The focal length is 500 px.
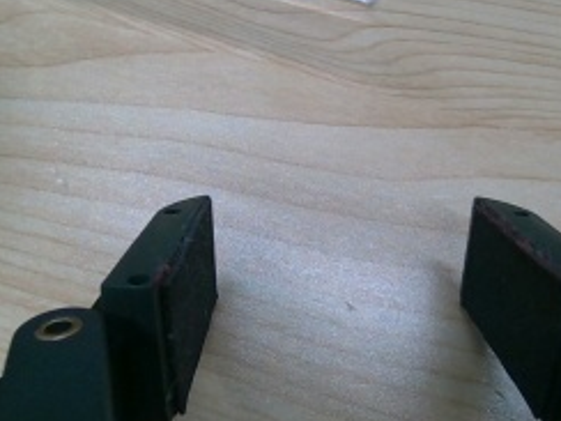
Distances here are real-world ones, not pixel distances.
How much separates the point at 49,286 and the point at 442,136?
0.344ft

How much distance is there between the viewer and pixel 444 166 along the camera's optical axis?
0.129 meters

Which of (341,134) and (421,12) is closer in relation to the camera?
(341,134)

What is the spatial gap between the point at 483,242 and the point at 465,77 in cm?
7.5

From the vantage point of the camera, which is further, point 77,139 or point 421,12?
point 421,12

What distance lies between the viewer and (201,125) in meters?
0.137

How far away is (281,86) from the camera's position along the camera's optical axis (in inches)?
5.63

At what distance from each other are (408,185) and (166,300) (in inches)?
3.06

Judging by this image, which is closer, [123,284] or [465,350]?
[123,284]

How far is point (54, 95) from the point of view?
0.469ft

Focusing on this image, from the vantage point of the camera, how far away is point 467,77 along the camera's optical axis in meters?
0.145

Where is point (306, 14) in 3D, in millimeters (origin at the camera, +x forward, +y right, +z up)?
(157, 8, 61)

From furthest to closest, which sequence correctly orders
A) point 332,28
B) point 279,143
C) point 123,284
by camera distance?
point 332,28 → point 279,143 → point 123,284

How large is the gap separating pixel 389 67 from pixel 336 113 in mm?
24

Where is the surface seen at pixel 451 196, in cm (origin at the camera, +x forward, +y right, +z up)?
(12.5, 4.3, 0.3)

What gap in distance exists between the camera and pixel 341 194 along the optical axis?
125 mm

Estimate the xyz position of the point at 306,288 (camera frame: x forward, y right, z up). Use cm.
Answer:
(11.3, 0.6, -1.8)

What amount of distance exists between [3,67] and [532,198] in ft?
0.498

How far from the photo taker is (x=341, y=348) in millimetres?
106

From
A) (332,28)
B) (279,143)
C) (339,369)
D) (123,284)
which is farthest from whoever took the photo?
(332,28)

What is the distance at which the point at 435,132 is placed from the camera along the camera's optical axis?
135mm

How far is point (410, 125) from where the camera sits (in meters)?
0.136
